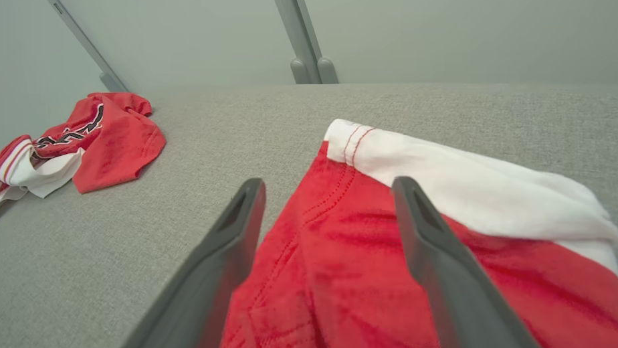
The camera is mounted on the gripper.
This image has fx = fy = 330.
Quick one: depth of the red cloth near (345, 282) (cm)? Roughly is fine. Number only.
13
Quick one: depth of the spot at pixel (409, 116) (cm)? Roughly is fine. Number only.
27
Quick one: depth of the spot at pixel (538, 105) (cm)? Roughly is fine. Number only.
24
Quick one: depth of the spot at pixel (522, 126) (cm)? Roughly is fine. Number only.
23
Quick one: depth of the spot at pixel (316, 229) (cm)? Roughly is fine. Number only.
15
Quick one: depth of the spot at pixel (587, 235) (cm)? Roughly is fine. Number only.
11
